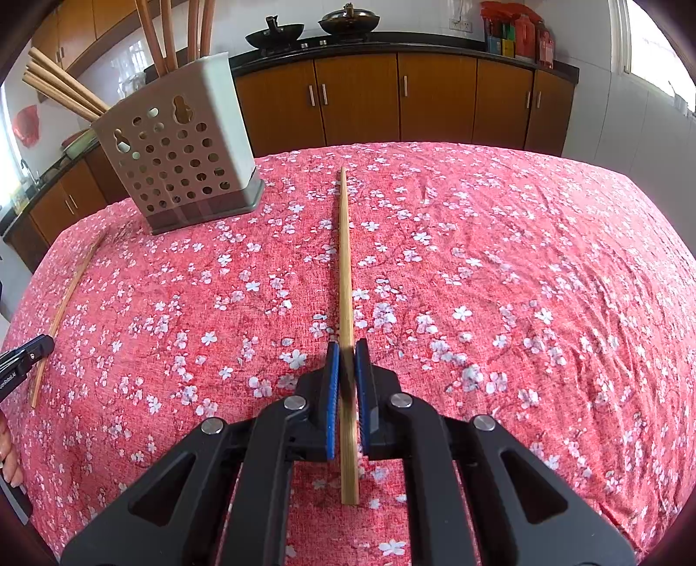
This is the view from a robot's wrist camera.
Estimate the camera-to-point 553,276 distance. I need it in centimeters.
It's roughly 14.5 cm from the lens.
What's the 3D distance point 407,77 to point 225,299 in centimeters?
128.8 cm
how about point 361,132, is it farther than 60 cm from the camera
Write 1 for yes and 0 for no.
1
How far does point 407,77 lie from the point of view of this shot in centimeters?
That's 94.9 cm.
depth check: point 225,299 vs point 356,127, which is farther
Point 356,127, by depth.
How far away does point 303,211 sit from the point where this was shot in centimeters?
21.2 cm, roughly.
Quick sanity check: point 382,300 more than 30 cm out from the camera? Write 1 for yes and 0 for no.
0
